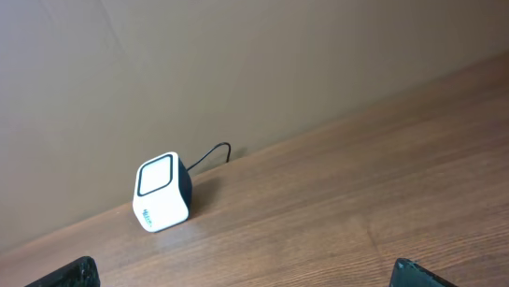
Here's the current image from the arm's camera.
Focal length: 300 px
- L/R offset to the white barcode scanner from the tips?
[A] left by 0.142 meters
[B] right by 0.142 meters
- [A] left by 0.142 meters
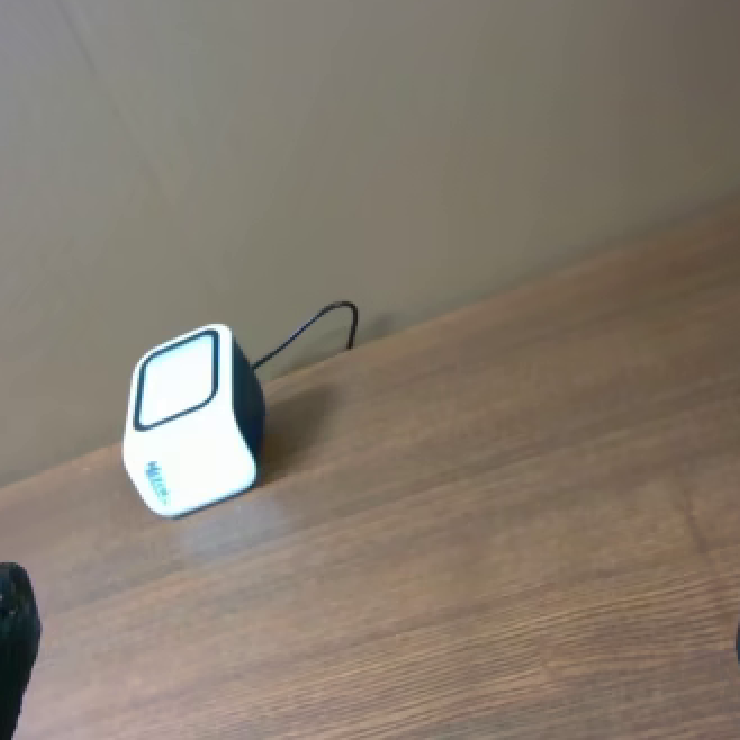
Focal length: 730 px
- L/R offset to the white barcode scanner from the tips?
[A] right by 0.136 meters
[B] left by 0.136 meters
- [B] left by 0.136 meters
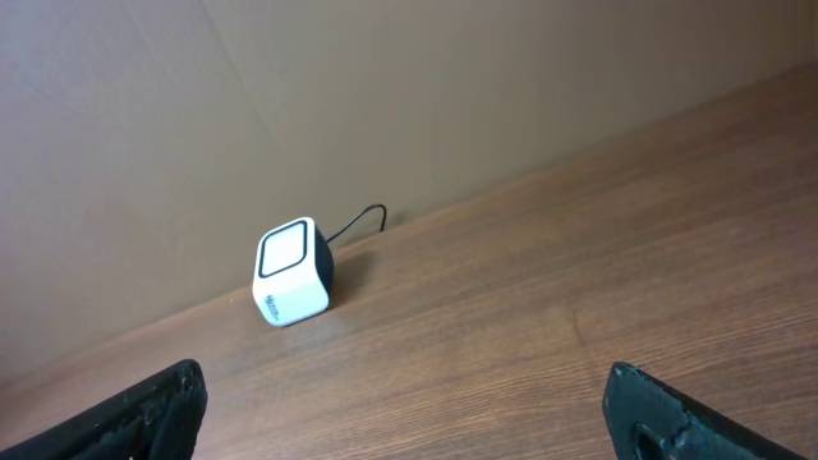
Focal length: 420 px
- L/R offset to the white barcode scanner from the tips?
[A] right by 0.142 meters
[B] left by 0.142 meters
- [B] left by 0.142 meters
